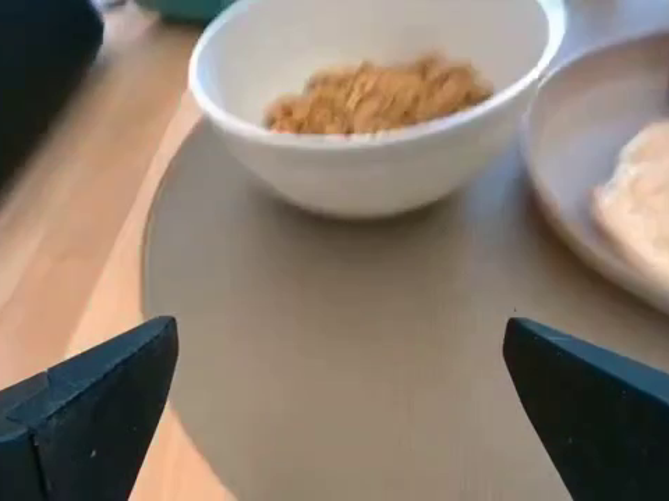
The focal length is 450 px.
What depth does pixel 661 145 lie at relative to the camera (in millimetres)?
213

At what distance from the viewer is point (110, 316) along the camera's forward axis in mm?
209

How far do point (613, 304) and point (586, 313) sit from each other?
12 millimetres

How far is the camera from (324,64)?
254 mm

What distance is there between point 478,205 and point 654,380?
15.5 cm

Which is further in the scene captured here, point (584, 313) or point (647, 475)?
point (584, 313)

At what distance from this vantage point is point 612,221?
0.629 feet

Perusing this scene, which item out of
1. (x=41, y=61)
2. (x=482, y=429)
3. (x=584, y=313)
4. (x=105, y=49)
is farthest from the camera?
(x=105, y=49)

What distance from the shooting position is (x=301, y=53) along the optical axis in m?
0.247

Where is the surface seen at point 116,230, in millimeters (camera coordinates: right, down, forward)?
(-123, -11, 245)

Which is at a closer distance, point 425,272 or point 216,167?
point 425,272

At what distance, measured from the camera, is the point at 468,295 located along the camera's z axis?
194 mm

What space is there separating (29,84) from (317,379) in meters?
0.274

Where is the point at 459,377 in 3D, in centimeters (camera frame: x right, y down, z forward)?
(4.6, 4.8, 17.3)

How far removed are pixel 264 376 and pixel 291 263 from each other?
0.187 ft

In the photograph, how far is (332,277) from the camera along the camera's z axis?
0.208m

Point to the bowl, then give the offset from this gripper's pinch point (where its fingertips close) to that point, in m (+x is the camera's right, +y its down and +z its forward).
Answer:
(370, 91), offset (0.017, -0.101, 0.122)

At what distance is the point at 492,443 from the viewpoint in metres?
0.158
